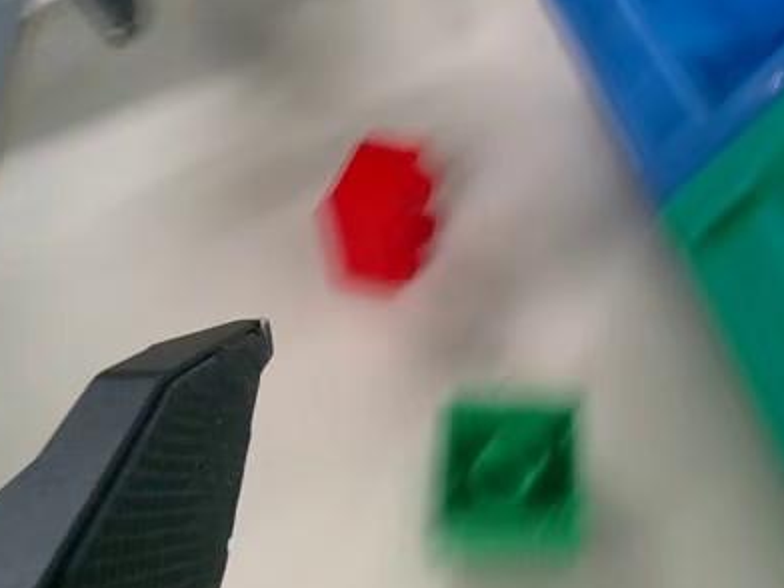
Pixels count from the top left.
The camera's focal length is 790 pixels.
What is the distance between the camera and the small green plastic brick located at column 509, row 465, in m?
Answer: About 0.171 m.
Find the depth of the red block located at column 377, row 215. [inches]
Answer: About 8.3 in.
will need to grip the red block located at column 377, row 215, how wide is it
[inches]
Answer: About 1.2 in.
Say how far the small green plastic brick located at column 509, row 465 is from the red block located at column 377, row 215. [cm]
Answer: About 7.7 cm.
